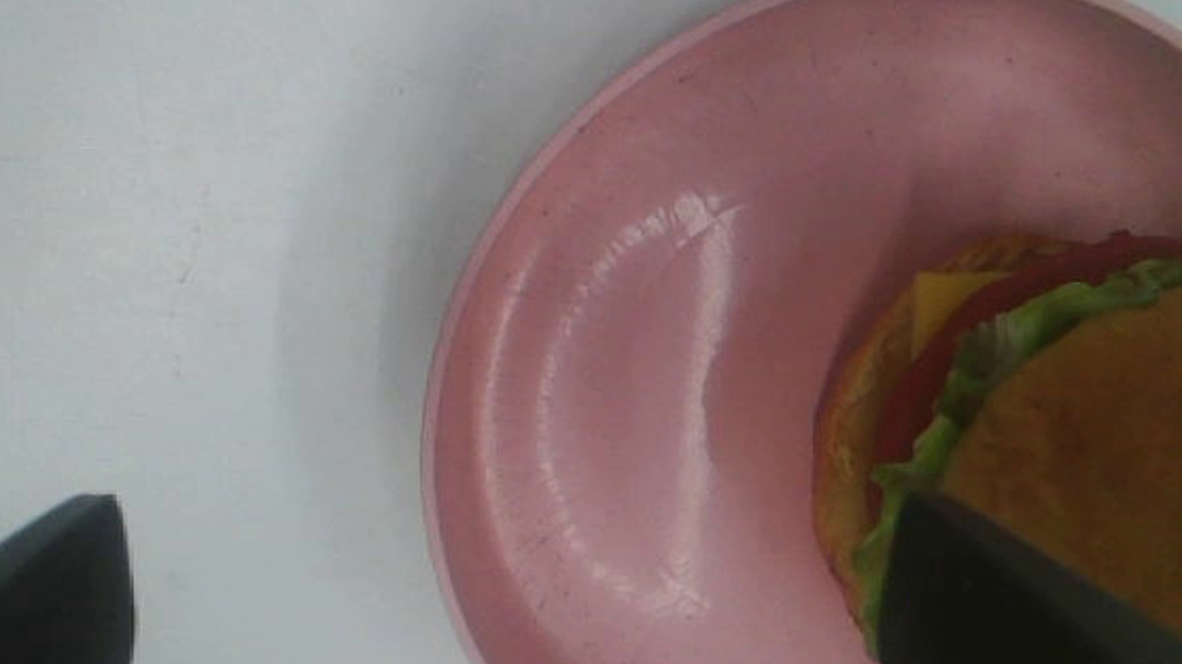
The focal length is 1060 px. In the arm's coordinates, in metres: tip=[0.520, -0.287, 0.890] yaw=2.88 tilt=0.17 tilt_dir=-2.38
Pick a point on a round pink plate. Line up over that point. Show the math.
Round pink plate: pixel (673, 442)
Spot straight below the gripper: (446, 330)
Error right in the picture ≈ 0.058 m
Error up in the picture ≈ -0.034 m
Picture right, in the arm's axes = (cos(yaw), sin(yaw)) = (cos(2.88), sin(2.88)) = (-0.966, 0.259)
Picture up, in the arm's axes = (-sin(yaw), cos(yaw)) = (-0.259, -0.966)
Move = error right × picture right + error up × picture up = 0.058 × (-0.966, 0.259) + (-0.034) × (-0.259, -0.966) = (-0.047, 0.048) m
New position = tip + move = (0.520, -0.287) + (-0.047, 0.048) = (0.473, -0.239) m
Distance to move = √((-0.047)² + 0.048²) = 0.067 m
Lined up before the move (within 0.02 m)? 0.067 ≥ 0.02, so no
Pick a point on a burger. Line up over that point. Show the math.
Burger: pixel (1079, 421)
Spot straight below the gripper: (446, 330)
Error right in the picture ≈ 0.106 m
Error up in the picture ≈ -0.003 m
Picture right, in the arm's axes = (cos(yaw), sin(yaw)) = (cos(2.88), sin(2.88)) = (-0.966, 0.259)
Picture up, in the arm's axes = (-sin(yaw), cos(yaw)) = (-0.259, -0.966)
Move = error right × picture right + error up × picture up = 0.106 × (-0.966, 0.259) + (-0.003) × (-0.259, -0.966) = (-0.102, 0.030) m
New position = tip + move = (0.520, -0.287) + (-0.102, 0.030) = (0.418, -0.257) m
Distance to move = √((-0.102)² + 0.030²) = 0.106 m
Lined up before the move (within 0.02 m)? 0.106 ≥ 0.02, so no
